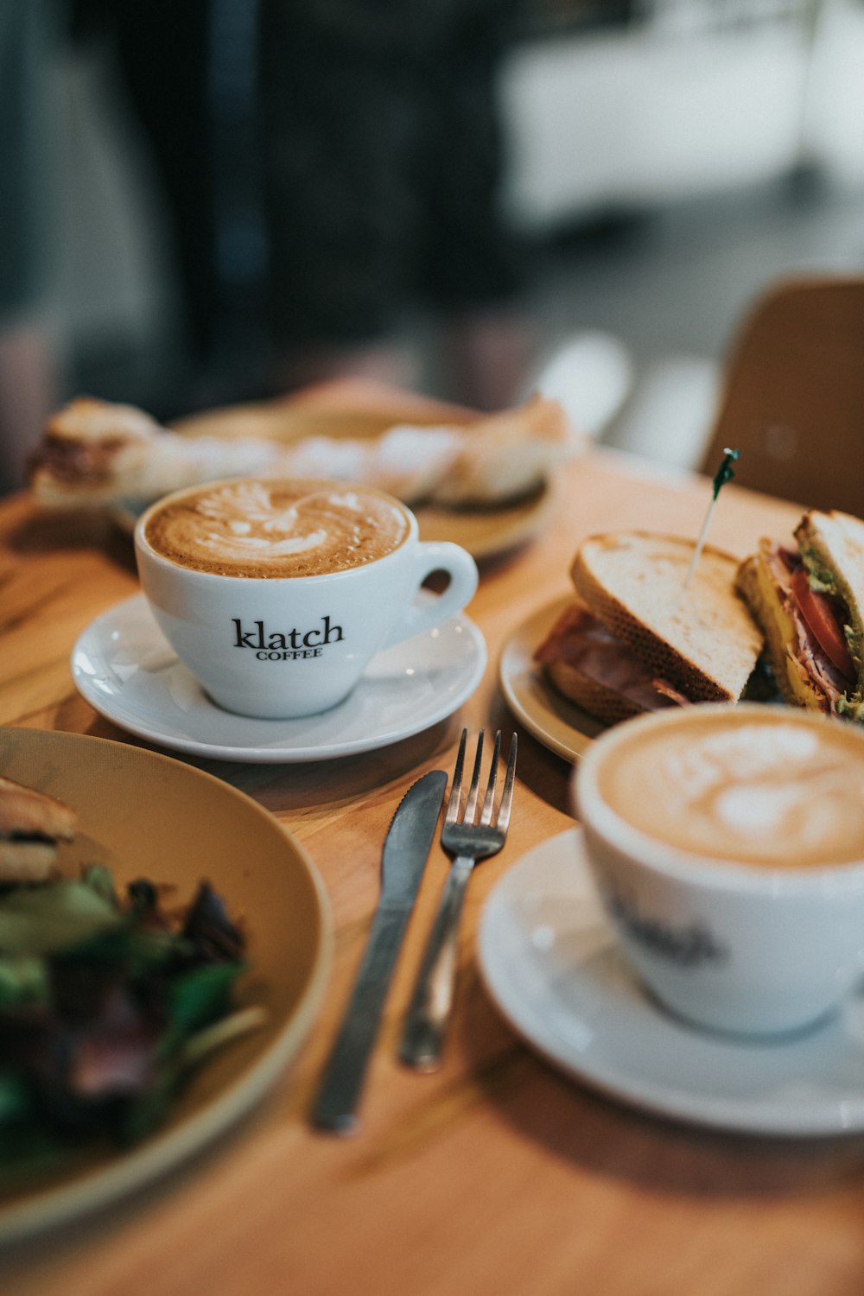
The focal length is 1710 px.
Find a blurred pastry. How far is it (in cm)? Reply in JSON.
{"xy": [386, 459], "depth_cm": 84.4}
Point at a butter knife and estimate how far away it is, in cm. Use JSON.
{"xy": [380, 951], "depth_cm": 51.0}
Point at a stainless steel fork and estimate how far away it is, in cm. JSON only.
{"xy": [451, 901], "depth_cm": 52.8}
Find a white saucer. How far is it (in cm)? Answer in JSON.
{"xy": [207, 730], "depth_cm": 61.7}
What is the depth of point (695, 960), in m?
0.464
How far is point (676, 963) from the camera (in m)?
0.468
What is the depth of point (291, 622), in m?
0.601
